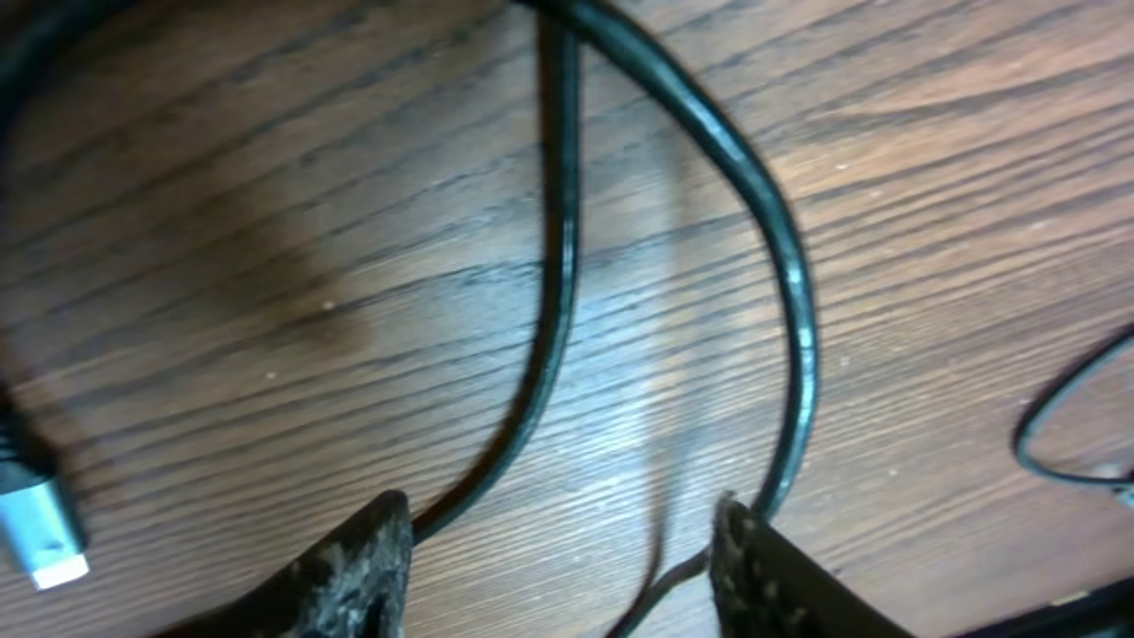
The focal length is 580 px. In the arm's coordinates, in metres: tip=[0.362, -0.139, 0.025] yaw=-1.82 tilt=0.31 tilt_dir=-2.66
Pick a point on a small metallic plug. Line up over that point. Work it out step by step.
Small metallic plug: pixel (41, 530)
Going straight down, the gripper lands at: (533, 391)
Error right in the picture ≈ -0.093 m
Error up in the picture ≈ -0.011 m
Picture right, in the arm's axes = (cos(yaw), sin(yaw)) = (cos(-1.82), sin(-1.82)) = (-0.247, -0.969)
Picture up, in the arm's axes = (-sin(yaw), cos(yaw)) = (0.969, -0.247)
Move = error right * picture right + error up * picture up = -0.093 * (-0.247, -0.969) + (-0.011) * (0.969, -0.247) = (0.012, 0.093) m
Goal = tip + move = (0.362, -0.139) + (0.012, 0.093) = (0.374, -0.046) m
Distance to move = sqrt(0.012^2 + 0.093^2) = 0.094 m
Lined up before moving (within 0.02 m)? 0.094 >= 0.02, so no
